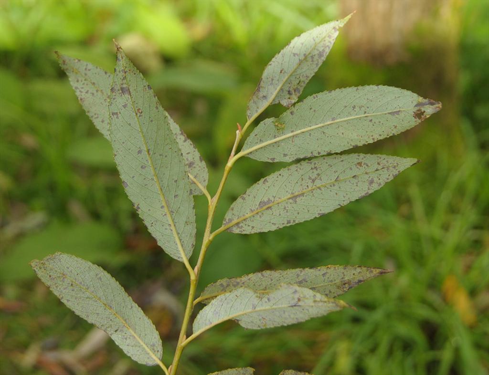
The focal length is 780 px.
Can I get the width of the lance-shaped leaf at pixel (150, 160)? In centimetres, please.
about 2.4cm
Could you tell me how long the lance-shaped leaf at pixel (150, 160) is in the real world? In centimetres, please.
about 8.3cm
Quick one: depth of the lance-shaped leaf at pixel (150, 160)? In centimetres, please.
about 28.8cm
